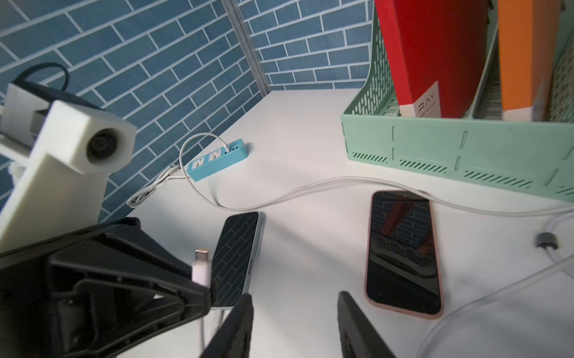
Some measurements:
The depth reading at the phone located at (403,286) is 21.9 centimetres.
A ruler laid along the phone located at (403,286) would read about 14.9 centimetres.
